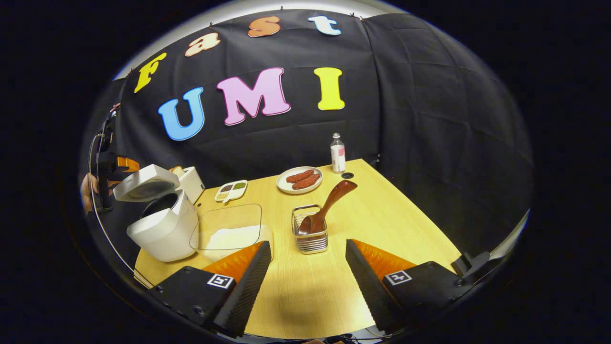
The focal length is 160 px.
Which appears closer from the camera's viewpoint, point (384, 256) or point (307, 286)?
point (384, 256)

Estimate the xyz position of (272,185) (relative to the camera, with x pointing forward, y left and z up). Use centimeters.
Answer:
(67.6, 15.2, -4.7)

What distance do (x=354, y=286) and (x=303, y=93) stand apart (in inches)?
35.54

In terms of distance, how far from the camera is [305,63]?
0.621m

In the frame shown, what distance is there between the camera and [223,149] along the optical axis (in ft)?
2.405

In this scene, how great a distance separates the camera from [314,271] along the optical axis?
0.923ft

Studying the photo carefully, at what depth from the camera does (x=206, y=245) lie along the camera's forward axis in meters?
0.349

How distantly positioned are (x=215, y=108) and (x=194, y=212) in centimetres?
58.1

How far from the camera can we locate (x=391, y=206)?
422 mm

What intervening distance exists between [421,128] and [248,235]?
94.2 centimetres

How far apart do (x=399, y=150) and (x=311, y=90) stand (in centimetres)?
63.7

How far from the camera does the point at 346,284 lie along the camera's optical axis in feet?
0.766

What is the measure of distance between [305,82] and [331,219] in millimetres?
754

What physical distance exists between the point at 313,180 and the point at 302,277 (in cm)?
42.7

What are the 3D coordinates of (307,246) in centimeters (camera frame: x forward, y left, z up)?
(31.9, -0.1, -18.4)

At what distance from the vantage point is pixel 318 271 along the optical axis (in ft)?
0.916

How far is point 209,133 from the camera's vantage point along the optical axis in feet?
2.197

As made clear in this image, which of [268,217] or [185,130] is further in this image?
[185,130]

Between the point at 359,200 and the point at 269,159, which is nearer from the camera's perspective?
the point at 359,200

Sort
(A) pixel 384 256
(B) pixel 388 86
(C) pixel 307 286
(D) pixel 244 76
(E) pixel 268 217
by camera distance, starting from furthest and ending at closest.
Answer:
(B) pixel 388 86 > (D) pixel 244 76 > (E) pixel 268 217 > (C) pixel 307 286 > (A) pixel 384 256

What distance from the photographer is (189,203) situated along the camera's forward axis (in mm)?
407

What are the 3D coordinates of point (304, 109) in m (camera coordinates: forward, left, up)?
(0.750, 0.013, 0.400)

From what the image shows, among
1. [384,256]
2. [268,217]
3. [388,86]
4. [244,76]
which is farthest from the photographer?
[388,86]
